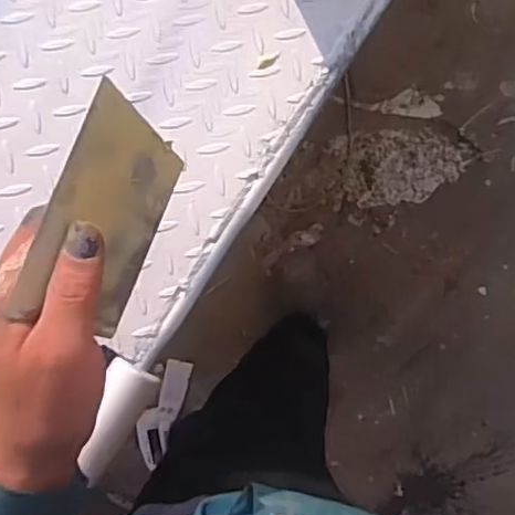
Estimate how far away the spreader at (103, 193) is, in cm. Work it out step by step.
Opposite edges: (114, 84), (11, 321)
Real size ≈ 14.4 cm
Size in the image = √((114 − 11)² + (321 − 84)²) = 258 px
Focal length ≈ 650 px
Depth = focal length × real size / size in the image = 650 × 14.4 / 258 = 36.3 cm
